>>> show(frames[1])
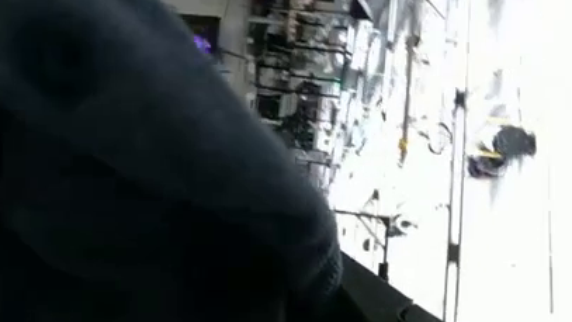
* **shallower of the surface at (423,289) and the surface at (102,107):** the surface at (102,107)
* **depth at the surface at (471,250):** 332.4cm
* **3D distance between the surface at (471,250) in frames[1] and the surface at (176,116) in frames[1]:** 357.5cm
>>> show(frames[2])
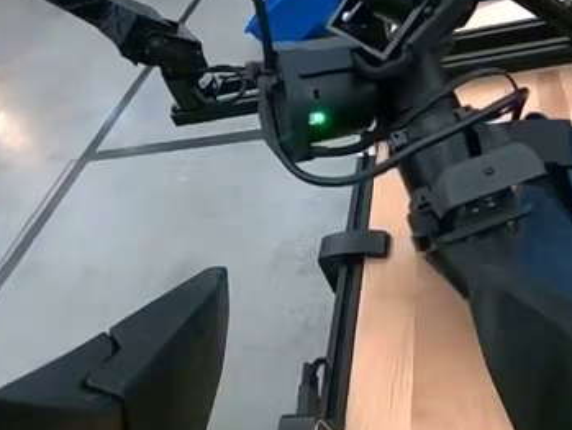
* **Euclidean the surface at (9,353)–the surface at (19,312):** 17.5cm
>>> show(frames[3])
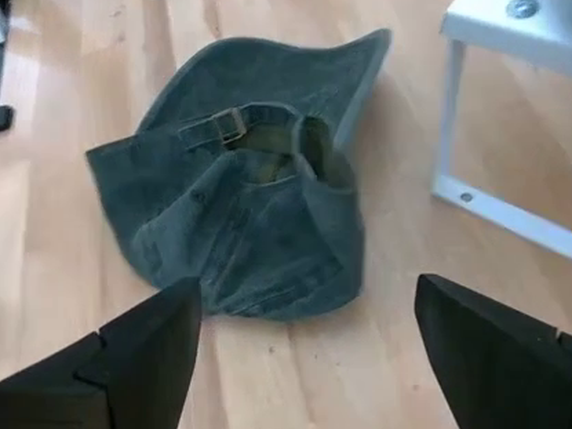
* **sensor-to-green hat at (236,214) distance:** 28.5cm
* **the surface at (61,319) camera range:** 29.2cm
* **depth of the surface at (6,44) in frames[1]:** 6.8cm
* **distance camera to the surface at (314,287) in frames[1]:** 8.3cm
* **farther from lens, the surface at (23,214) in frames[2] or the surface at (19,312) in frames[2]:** the surface at (23,214) in frames[2]
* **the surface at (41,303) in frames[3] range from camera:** 30.1cm
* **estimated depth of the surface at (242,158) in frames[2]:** 212.8cm
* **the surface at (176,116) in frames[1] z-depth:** 7.3cm
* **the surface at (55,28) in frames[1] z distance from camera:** 6.8cm
